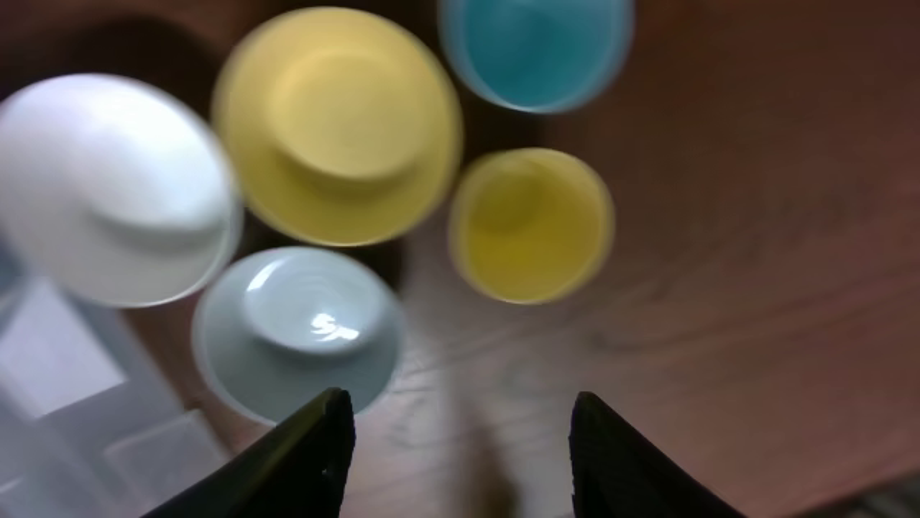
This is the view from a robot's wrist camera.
Left/right offset of the blue cup at pixel x=538, y=51 with respect to the end effector? I need it in centimetres. Use signs: + is right.

+5

Are my finger tips less than 12 centimetres off from the yellow cup at pixel x=532, y=210?

No

Along the approach direction, how far is the blue cup at pixel x=538, y=51 past the fingertips? I need it in centimetres.

22

Which way, up or down in its own camera frame, should the end effector shift to point directly at the blue cup at pixel x=538, y=51?

up

